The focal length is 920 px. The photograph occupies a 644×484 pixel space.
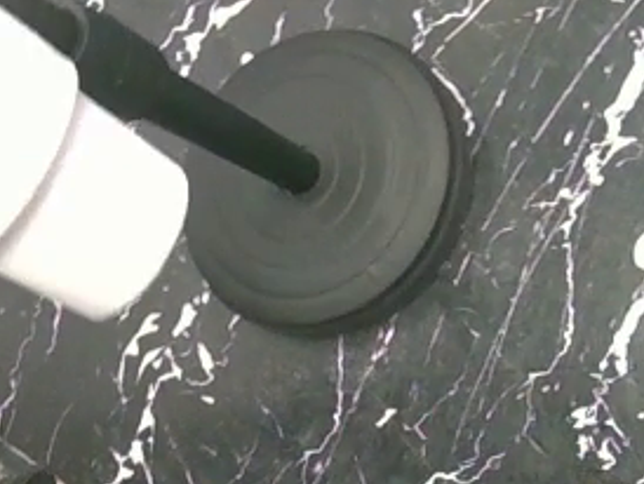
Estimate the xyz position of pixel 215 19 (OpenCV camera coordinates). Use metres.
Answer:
(-0.046, -0.093, 0.409)

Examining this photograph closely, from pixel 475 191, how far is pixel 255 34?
0.411ft

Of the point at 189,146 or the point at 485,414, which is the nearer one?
the point at 485,414

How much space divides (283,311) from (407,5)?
4.95 inches

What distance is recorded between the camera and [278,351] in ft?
1.153

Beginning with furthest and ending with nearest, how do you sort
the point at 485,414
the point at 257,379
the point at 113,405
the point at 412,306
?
the point at 113,405, the point at 257,379, the point at 412,306, the point at 485,414

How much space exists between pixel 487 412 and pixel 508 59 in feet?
0.411

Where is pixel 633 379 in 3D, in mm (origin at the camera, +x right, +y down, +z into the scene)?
(98, 43, 287)

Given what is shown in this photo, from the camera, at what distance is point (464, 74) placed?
0.345 metres

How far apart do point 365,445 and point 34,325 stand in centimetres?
17.6

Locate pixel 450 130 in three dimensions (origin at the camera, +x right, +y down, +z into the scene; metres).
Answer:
(0.044, -0.038, 0.329)

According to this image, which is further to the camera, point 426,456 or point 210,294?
point 210,294

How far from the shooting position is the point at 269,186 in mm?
354

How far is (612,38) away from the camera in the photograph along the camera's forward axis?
322mm

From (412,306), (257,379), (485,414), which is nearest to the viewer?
(485,414)

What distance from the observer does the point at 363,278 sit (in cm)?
32.7

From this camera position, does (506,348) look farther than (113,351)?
No

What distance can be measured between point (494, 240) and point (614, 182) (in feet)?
0.143

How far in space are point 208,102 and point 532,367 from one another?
0.441ft

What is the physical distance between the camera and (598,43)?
1.062ft

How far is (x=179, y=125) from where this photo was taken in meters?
0.264

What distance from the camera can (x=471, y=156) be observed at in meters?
0.335

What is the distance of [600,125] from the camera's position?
31.5cm
